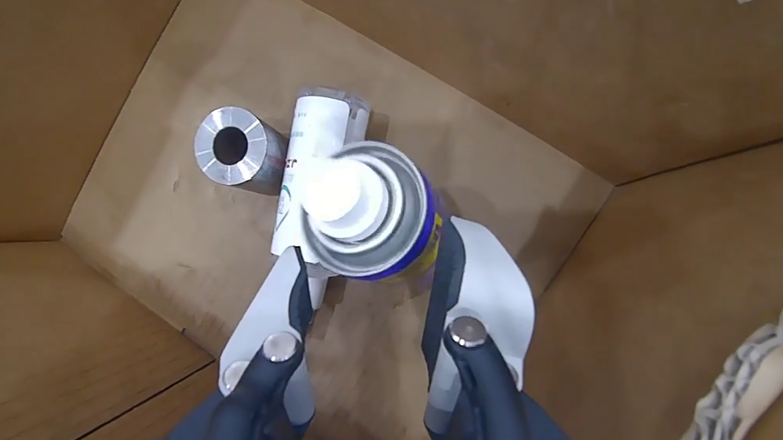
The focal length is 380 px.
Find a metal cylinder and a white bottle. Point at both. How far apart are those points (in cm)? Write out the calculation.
Metal cylinder: at (239, 150), depth ≈ 19.5 cm
White bottle: at (329, 119), depth ≈ 18.4 cm
Difference in the image plane ≈ 4.9 cm
Depth difference = 19.5 - 18.4 = 1.1 cm
Total distance = √(difference in the image plane² + depth difference²) = √(4.9² + 1.1²) = 5.0 cm
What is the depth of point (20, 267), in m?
0.208
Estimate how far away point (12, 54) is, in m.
0.172
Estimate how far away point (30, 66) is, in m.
0.183
